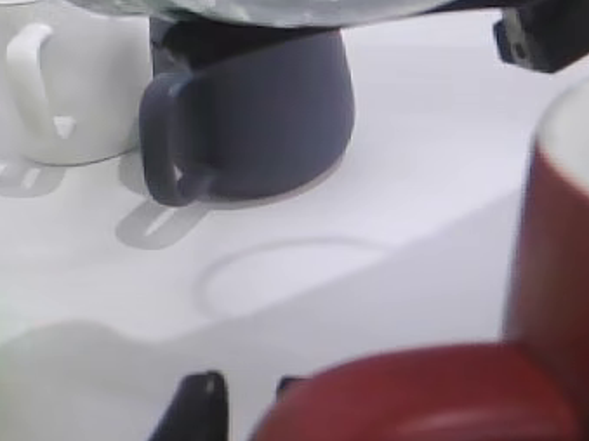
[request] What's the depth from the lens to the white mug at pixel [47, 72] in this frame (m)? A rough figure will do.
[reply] 0.39
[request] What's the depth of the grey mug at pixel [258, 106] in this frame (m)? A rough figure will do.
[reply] 0.35
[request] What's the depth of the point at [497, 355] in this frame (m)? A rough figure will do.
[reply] 0.08
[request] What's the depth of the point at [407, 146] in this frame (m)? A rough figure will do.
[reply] 0.39
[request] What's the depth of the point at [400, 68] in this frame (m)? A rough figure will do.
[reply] 0.47
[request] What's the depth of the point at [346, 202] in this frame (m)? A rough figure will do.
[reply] 0.36
